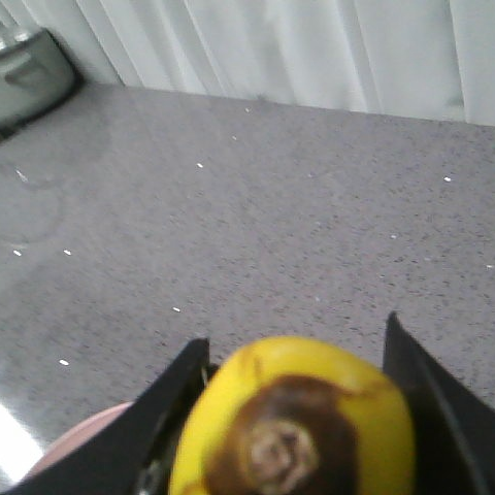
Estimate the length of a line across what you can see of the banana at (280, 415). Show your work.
Actual span ≈ 3.8 cm
Edges: (190, 415), (409, 415)
Apparent span = 409 - 190 = 219 px
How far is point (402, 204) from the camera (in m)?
0.53
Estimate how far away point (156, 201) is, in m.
0.68
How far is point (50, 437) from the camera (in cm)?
44.4
